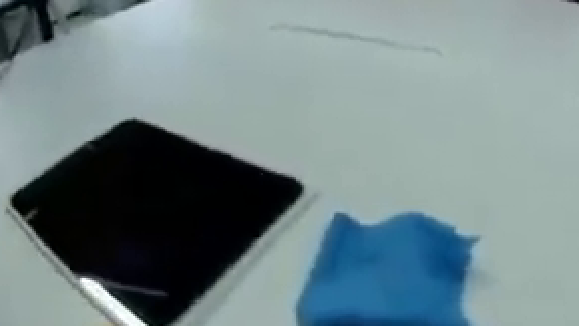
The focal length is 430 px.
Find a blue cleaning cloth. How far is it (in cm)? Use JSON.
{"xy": [382, 290], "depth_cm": 20.8}
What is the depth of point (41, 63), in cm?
59.1
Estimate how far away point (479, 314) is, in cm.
21.8
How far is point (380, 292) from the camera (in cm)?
20.7
